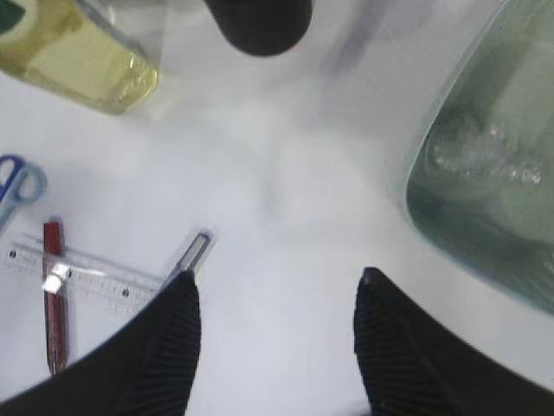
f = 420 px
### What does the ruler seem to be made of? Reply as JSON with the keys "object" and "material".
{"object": "ruler", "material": "clear plastic"}

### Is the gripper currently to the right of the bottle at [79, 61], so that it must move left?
Yes.

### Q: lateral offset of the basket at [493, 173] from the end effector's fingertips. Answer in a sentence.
My estimate is 0.172 meters to the right.

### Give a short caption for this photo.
Gripper above stationery on a white surface

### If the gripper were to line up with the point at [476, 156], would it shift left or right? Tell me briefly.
My answer: right.

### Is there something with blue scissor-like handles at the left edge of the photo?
Yes, blue scissor handles are partly in view there.

